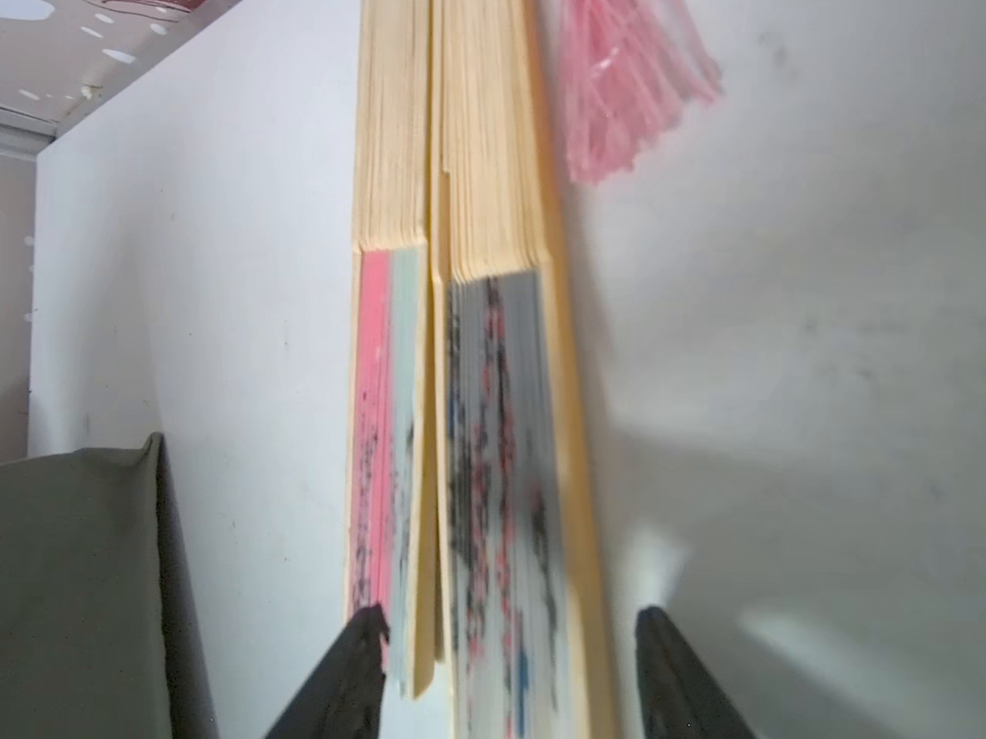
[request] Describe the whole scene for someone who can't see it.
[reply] Two folded, pale wooden-looking objects that resemble hand fans lie side by side on a white surface, with patterned pink, pale green and grey sections at their near ends. A pink tassel lies near the top, and a grey-green object is at the lower left. Two dark gripper fingers reach in from the bottom edge.
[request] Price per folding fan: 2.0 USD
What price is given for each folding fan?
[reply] The price given is 2.0 USD per folding fan.
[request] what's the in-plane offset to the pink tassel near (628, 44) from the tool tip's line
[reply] Right by 2.3 cm, up by 9.1 cm.
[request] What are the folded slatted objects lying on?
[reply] a white surface
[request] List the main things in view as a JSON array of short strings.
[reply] ["folded slatted objects like hand fans", "pink tassel", "white surface", "grey-green object", "dark gripper fingers"]
